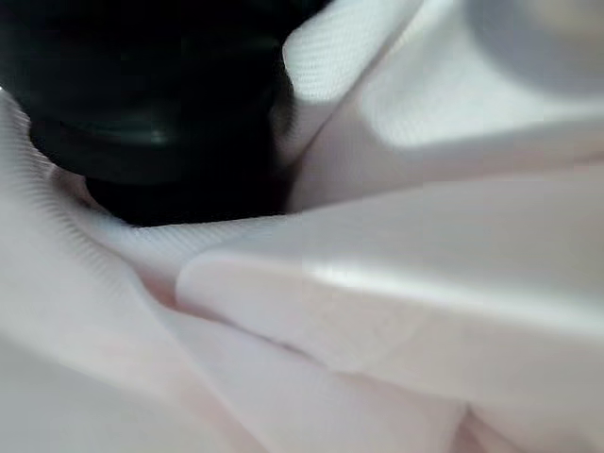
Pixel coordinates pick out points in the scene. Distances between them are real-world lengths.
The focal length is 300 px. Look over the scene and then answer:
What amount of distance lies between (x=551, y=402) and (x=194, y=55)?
0.092m

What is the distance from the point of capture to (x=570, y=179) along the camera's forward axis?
87mm

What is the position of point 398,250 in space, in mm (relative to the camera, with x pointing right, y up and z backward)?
(36, -4, -98)

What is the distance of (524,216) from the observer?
0.092 m

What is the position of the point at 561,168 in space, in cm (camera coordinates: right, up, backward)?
(8.3, 2.2, -9.0)

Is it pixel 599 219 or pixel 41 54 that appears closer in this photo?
pixel 41 54

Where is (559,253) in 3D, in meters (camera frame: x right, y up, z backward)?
(0.078, -0.004, -0.086)

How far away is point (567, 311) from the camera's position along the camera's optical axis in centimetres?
8.1

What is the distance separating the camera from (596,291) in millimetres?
78

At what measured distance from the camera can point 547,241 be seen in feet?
0.288

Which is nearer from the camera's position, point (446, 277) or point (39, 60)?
point (39, 60)

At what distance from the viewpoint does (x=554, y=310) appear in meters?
0.083

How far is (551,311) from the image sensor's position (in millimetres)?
84

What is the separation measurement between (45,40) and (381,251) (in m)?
0.097

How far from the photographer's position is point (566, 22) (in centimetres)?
7.7

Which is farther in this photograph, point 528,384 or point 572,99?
point 572,99

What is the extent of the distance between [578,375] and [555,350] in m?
0.011

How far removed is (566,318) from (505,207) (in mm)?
36

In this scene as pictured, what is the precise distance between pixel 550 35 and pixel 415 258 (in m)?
0.072

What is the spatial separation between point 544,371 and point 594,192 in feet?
0.185

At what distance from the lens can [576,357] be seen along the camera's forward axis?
0.083 meters
